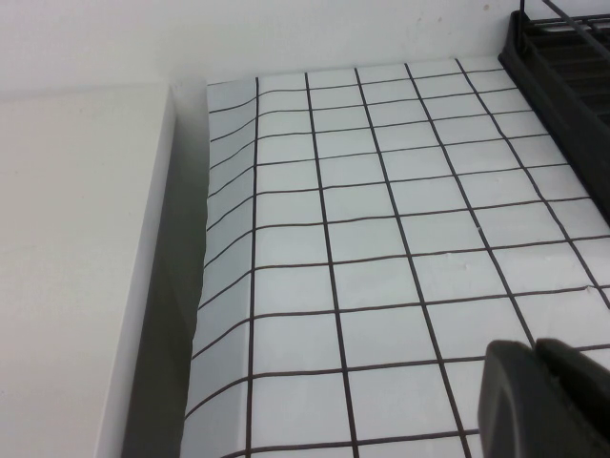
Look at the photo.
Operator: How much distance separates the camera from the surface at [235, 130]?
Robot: 61.8 cm
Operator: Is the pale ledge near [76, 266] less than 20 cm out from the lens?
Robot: no
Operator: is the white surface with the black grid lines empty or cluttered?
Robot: empty, nothing sitting on it
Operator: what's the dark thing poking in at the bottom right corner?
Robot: it looks like the tips of the robot's own gripper.
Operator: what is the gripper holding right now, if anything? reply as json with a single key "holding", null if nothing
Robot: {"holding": null}
